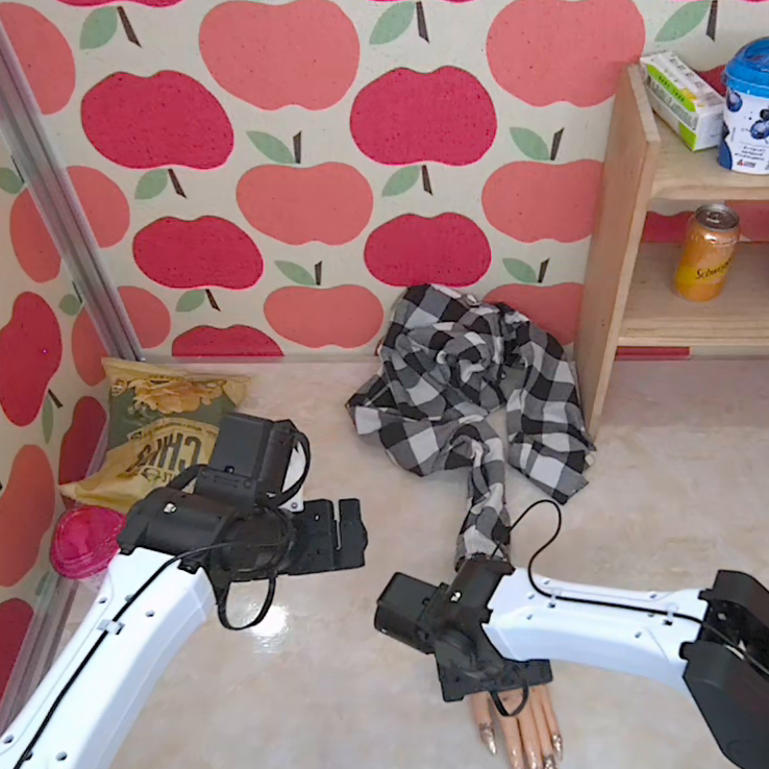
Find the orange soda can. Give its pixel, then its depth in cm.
(709, 239), 93.3 cm
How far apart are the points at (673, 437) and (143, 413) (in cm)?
76.6
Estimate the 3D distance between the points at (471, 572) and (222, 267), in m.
0.699
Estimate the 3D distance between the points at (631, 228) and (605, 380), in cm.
24.5
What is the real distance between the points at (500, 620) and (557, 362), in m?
0.640
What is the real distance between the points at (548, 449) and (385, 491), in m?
0.242
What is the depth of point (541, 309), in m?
1.178
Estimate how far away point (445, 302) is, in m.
1.166
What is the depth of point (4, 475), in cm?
92.8
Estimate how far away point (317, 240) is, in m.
1.108
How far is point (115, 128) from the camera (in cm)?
97.4
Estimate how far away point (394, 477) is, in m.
1.086
